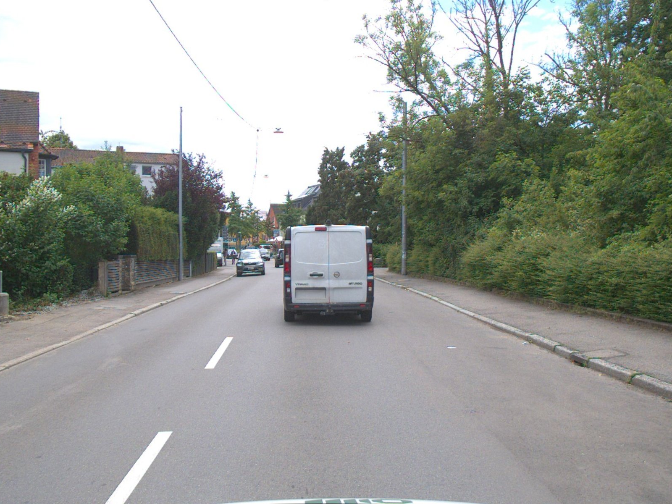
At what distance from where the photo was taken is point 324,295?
1325 centimetres

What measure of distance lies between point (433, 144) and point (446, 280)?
5.41 metres

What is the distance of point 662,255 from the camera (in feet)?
39.4

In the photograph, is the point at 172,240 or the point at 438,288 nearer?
the point at 438,288

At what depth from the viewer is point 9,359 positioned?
33.3 ft

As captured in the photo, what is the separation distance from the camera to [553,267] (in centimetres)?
1654

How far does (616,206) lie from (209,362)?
1014 cm

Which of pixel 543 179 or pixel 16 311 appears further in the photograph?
pixel 543 179

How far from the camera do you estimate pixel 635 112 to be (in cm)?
1552

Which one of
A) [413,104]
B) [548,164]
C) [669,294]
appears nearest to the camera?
[669,294]

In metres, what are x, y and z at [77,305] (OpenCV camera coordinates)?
(-7.32, 1.44, 19.11)

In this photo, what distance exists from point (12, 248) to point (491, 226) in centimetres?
1573

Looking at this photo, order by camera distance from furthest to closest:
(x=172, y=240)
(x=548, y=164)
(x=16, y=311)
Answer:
(x=172, y=240), (x=548, y=164), (x=16, y=311)

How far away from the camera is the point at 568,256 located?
16.0 metres

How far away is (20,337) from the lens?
12.5m

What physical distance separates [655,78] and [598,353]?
8.47m

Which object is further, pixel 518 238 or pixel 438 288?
pixel 438 288

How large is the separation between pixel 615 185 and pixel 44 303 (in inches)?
587

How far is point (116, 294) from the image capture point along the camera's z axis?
72.4 feet

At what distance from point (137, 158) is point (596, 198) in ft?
170

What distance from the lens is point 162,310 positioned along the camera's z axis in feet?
61.7

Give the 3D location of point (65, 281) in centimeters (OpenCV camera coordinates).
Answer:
(-783, 81, 1950)

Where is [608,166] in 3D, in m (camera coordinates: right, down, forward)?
(6.39, -1.90, 16.03)
